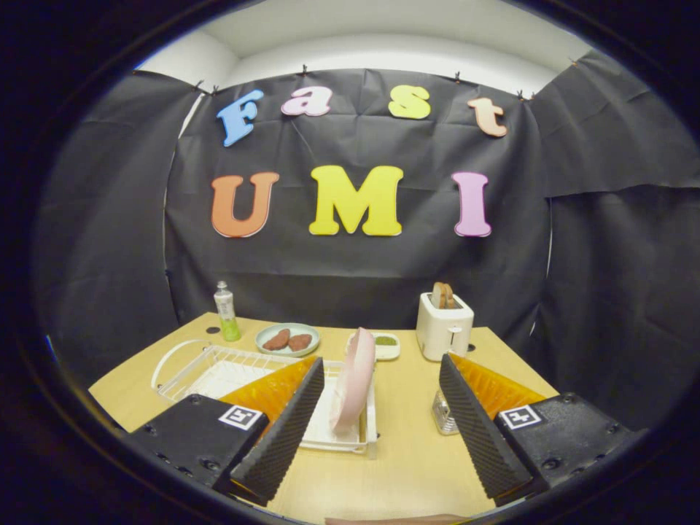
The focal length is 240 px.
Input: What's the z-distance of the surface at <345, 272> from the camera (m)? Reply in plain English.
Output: The surface at <345, 272> is at a depth of 0.838 metres.
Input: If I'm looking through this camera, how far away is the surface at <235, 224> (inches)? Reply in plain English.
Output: In this image, the depth of the surface at <235, 224> is roughly 33.3 inches.
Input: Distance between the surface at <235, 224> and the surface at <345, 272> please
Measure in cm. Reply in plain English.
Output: Taking depth into account, the surface at <235, 224> and the surface at <345, 272> are 49.7 centimetres apart.
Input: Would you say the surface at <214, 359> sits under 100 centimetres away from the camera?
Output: yes
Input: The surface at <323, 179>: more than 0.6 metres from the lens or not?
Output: yes
